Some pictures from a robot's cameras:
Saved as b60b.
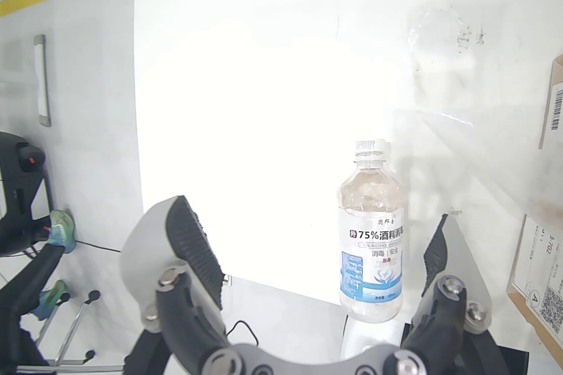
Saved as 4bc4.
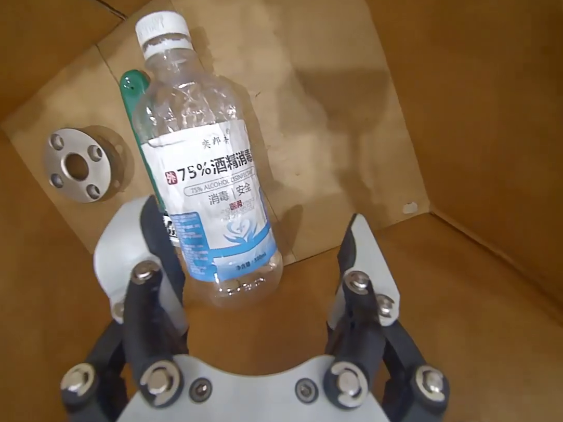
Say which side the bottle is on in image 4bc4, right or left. left
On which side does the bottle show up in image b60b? right
